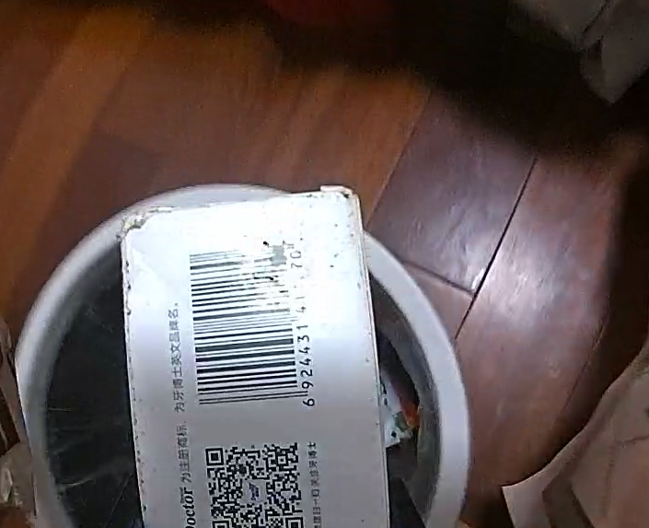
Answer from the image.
**How far away from the viewer does the point at (585,5) sit?**
32.9 centimeters

**How far away from the viewer does the point at (202,360) sit?**
9.9 centimeters

**How far away from the viewer does the point at (140,200) sit?**
60.4 centimeters

**How far away from the viewer does the point at (219,272) sit?**
10.1 centimeters

**How far away from the viewer does the point at (186,151) sit?**
60.2 centimeters

